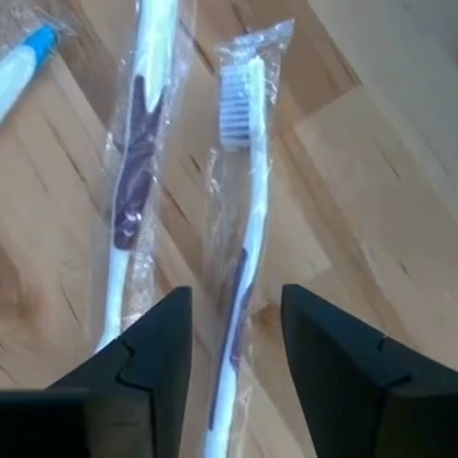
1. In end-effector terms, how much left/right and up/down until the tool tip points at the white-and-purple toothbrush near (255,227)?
7 mm right, 8 mm up
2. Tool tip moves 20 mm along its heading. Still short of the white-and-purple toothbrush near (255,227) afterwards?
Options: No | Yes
Yes
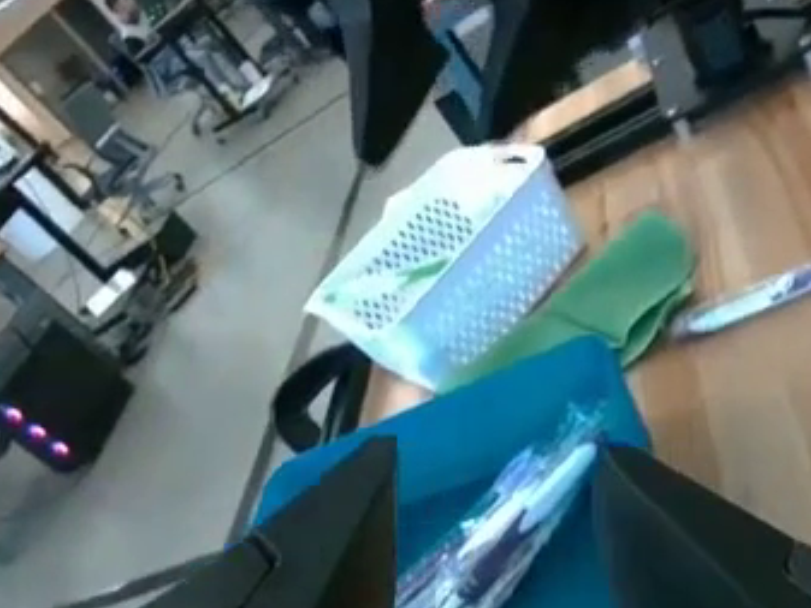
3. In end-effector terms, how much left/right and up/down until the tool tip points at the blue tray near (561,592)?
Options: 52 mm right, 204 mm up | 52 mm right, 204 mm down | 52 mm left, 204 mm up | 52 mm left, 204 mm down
52 mm right, 204 mm down
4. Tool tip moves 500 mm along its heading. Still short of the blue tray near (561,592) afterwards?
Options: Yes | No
No
